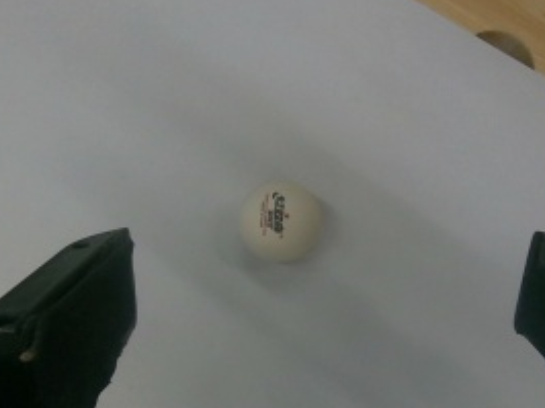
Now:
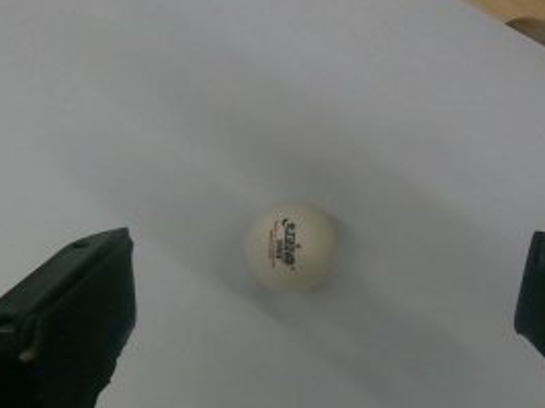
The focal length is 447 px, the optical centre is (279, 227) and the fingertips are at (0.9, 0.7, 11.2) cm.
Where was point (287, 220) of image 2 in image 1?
[277, 193]
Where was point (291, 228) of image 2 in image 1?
[281, 200]
